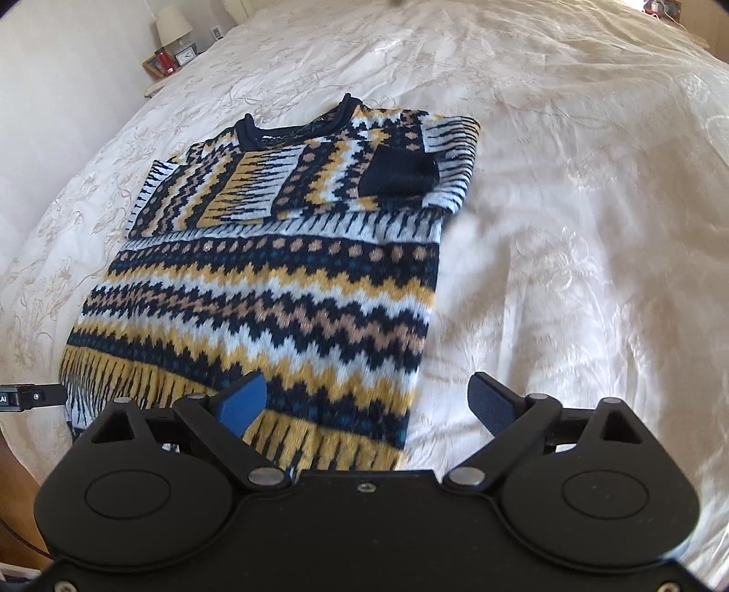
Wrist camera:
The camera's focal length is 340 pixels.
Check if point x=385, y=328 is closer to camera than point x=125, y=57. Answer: yes
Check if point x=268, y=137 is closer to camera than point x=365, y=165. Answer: no
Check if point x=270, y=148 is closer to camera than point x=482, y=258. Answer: no
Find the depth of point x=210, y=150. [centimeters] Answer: 42.2
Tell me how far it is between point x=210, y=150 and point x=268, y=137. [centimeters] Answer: 10.3
